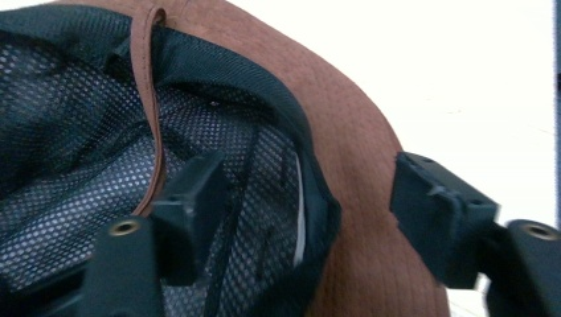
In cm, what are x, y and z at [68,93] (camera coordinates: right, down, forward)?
(-10.4, -3.2, 14.1)

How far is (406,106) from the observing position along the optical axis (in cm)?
19.6

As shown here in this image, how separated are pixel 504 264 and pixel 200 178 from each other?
0.073 meters

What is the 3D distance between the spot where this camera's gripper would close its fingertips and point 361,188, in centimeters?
3.7

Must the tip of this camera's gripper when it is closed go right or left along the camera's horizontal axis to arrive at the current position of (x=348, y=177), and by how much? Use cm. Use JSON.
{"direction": "right", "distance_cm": 2.4}

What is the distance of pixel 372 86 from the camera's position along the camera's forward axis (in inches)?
7.97

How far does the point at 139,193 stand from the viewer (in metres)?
0.135

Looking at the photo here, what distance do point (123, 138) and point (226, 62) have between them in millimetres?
70

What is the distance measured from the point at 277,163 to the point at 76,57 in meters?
0.112

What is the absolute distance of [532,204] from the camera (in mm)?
169

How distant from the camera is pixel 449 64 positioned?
21.6cm

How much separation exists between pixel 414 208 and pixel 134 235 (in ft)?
0.246

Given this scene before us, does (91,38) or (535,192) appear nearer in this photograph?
(91,38)

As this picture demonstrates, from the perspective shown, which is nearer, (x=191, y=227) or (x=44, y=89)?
(x=191, y=227)

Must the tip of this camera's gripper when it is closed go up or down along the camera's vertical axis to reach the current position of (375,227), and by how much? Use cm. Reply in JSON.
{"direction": "down", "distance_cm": 2.3}

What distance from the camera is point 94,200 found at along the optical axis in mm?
128

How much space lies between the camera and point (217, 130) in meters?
0.151

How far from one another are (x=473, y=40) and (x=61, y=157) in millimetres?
295

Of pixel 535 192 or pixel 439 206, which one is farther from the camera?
pixel 535 192

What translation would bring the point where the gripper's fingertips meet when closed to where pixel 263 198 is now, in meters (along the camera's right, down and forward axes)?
(-0.016, 0.012, 0.017)

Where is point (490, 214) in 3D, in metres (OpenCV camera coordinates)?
(0.048, 0.013, 0.066)

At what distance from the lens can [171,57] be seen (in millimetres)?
153

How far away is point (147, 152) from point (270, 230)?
0.078 meters

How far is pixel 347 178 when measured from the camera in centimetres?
13.7

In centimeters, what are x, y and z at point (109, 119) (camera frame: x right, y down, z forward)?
(-9.1, -2.1, 15.3)

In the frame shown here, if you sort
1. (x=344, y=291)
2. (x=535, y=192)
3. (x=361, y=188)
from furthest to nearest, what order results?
(x=535, y=192)
(x=361, y=188)
(x=344, y=291)

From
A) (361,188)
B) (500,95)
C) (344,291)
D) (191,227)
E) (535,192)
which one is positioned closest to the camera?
(191,227)
